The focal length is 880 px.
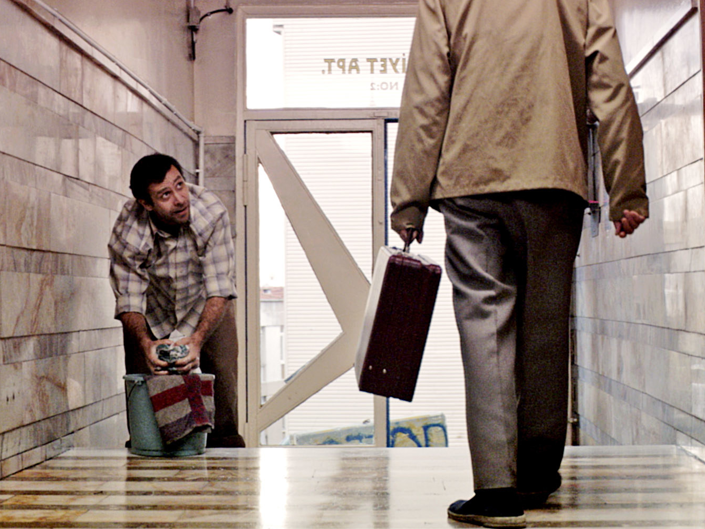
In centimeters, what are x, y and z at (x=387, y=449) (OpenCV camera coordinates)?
(12, 60, 287)

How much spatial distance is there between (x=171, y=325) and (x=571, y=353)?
8.14ft

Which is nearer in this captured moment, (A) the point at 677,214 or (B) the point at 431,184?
(B) the point at 431,184

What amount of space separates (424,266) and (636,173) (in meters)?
0.56

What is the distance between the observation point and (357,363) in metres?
2.55

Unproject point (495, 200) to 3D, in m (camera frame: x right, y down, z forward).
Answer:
(0.31, -0.14, 1.91)

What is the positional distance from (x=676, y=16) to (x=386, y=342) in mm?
1595

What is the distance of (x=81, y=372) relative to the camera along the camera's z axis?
3226 millimetres

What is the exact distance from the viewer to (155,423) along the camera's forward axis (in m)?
2.89

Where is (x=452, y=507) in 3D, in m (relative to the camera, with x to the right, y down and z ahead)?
(0.22, 0.53, 1.91)

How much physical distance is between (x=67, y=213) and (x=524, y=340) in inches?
71.2

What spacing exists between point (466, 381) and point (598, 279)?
8.13 feet

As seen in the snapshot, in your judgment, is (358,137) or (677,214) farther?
(358,137)

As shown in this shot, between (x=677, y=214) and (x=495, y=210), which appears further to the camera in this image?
(x=677, y=214)

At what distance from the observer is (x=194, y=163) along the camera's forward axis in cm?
529

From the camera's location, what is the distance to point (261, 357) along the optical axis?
17.6 feet

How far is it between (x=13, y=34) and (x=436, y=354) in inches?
136

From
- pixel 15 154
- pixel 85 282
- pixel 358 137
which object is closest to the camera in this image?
pixel 15 154

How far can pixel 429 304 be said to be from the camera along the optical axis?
2208 millimetres

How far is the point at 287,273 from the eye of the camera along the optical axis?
543cm

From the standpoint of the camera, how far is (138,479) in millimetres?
2468

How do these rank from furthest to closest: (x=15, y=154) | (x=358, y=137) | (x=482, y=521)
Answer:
(x=358, y=137) > (x=15, y=154) > (x=482, y=521)

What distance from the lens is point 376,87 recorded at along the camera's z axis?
18.0 feet
